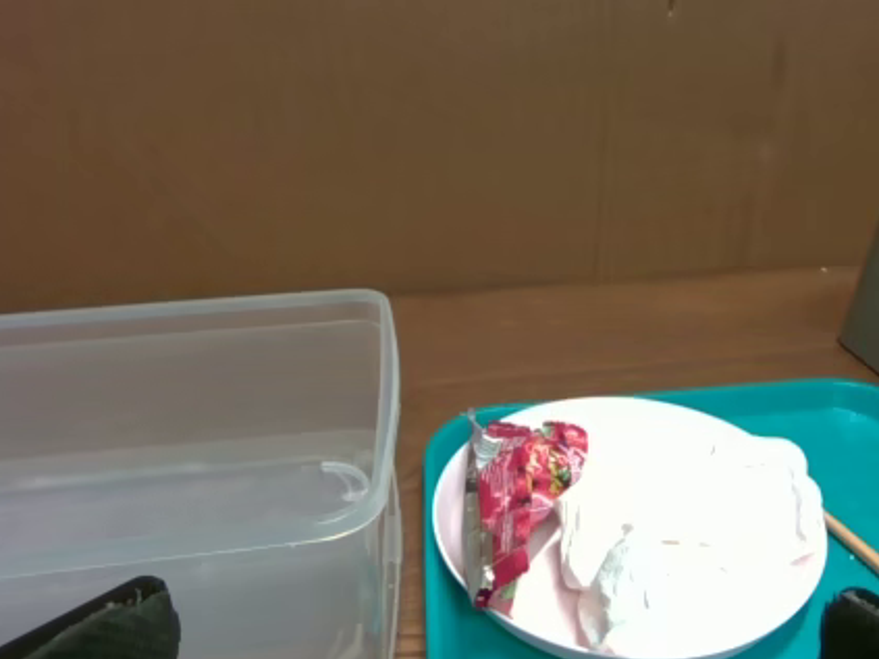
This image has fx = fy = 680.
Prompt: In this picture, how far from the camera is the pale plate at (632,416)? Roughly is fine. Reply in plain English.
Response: 399 mm or so.

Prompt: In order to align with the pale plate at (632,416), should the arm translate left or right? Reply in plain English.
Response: Pretty sure it's right.

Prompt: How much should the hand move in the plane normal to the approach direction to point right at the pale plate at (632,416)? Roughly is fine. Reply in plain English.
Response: The gripper should go 76 mm to the right and 124 mm down.

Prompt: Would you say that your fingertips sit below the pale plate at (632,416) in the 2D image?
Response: Yes.

